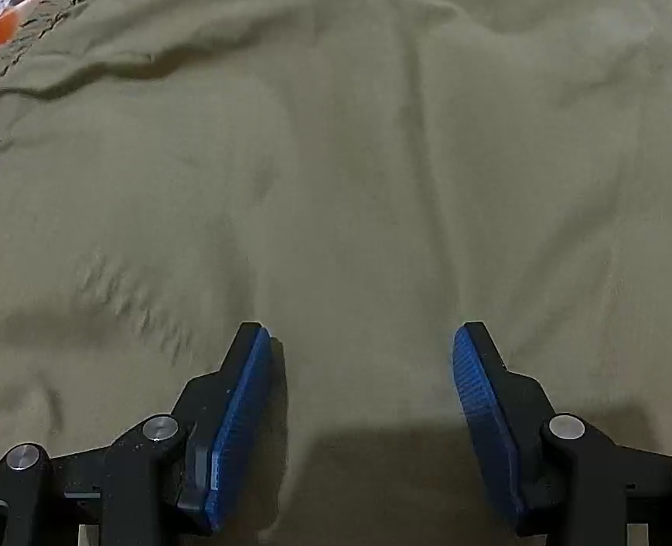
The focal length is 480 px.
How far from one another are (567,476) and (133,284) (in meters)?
0.117

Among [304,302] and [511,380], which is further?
[304,302]

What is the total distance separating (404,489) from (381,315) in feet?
0.150

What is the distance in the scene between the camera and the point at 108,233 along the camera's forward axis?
134mm

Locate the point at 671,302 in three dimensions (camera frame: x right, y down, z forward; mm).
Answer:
(96, 11, 113)

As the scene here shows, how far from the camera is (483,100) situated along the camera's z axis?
0.145m

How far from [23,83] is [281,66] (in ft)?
0.395

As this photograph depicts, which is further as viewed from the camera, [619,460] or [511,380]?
[511,380]

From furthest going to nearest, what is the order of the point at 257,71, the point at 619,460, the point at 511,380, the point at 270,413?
the point at 257,71, the point at 270,413, the point at 511,380, the point at 619,460

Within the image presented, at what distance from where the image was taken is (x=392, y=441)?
0.111m

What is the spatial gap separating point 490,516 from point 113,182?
147mm

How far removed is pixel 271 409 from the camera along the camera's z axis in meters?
0.115

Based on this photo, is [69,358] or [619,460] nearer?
[619,460]

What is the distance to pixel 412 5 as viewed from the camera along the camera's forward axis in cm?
16.2

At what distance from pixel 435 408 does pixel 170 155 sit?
0.112 metres

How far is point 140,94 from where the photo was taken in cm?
16.1

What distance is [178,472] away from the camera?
7.5 cm

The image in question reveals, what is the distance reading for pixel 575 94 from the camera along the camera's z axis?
142mm

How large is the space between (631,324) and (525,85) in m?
0.087

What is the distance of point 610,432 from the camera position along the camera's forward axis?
10.6 cm

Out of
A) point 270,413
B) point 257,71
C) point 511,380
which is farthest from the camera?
point 257,71

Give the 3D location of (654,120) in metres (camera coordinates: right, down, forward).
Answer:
(0.110, -0.050, 0.132)

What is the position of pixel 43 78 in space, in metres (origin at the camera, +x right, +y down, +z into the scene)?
(-0.128, -0.080, 0.166)
